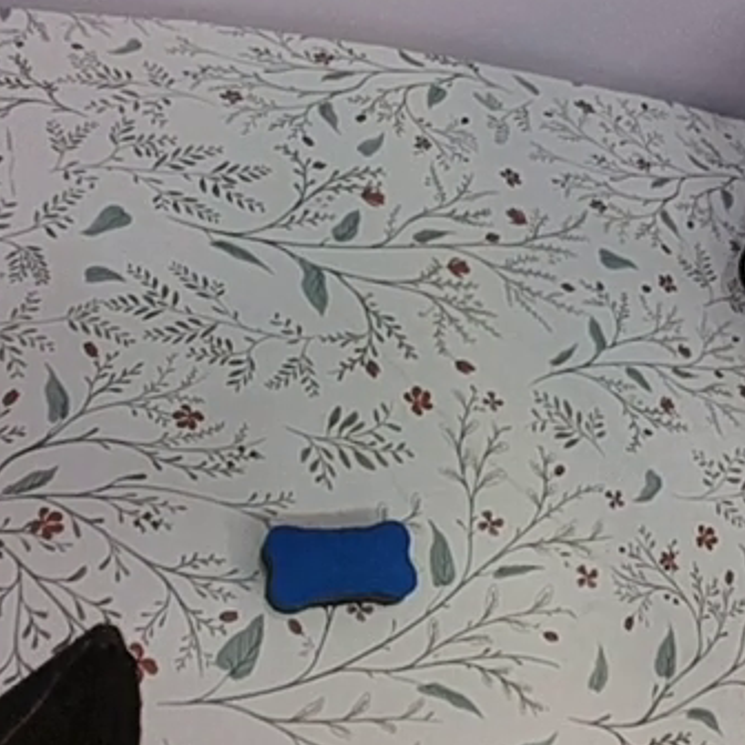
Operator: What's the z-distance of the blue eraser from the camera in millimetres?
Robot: 323 mm
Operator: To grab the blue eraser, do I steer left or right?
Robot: left
